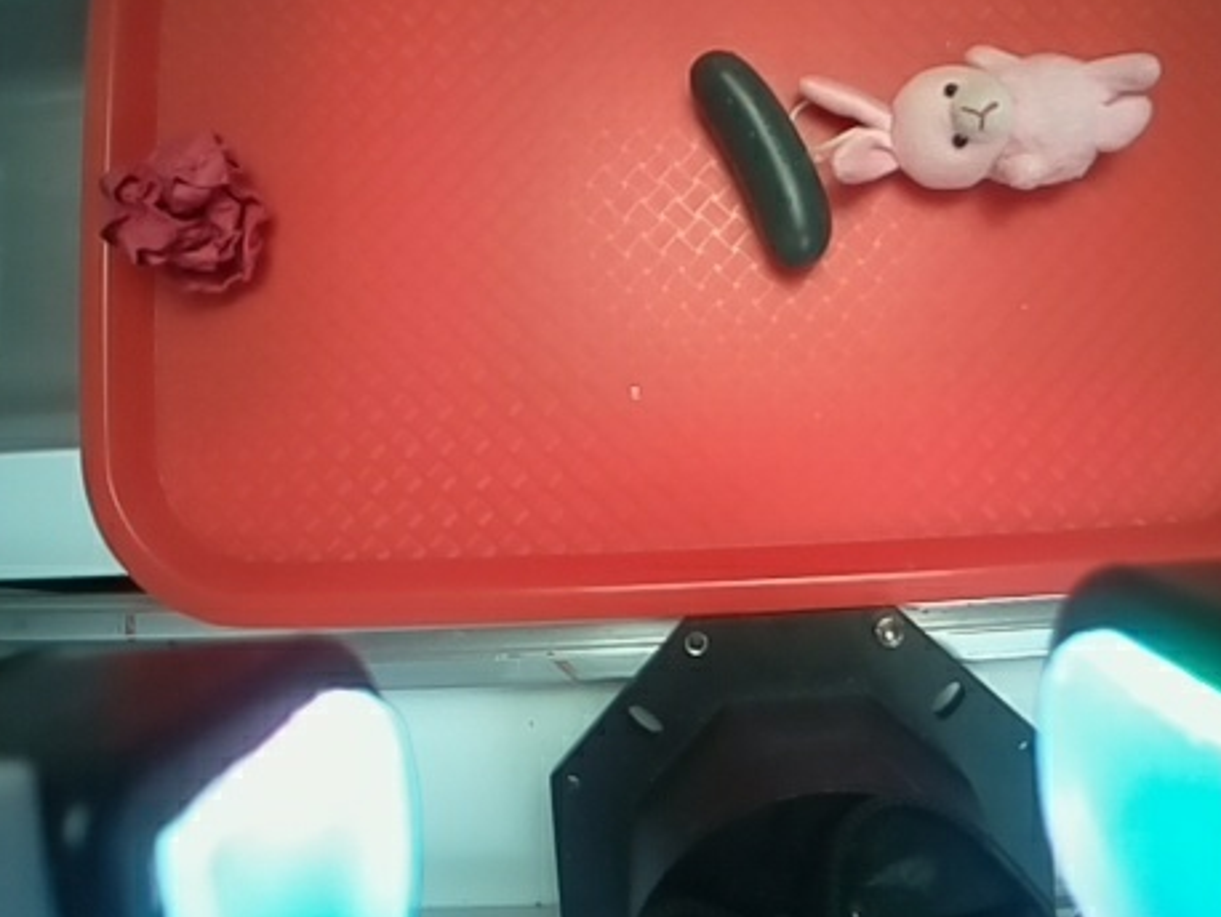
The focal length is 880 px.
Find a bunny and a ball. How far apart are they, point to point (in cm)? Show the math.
Bunny: at (993, 121), depth ~ 26.2 cm
Ball: at (185, 214), depth ~ 27.5 cm
Gap in the image plane ~ 25.6 cm
Depth gap = 27.5 - 26.2 = 1.3 cm
Straight-line distance = sqrt(gap in the image plane**2 + depth gap**2) = sqrt(25.6**2 + 1.3**2) = 25.6 cm
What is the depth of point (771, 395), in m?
0.290
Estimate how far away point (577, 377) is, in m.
0.289
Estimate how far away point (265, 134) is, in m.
0.292
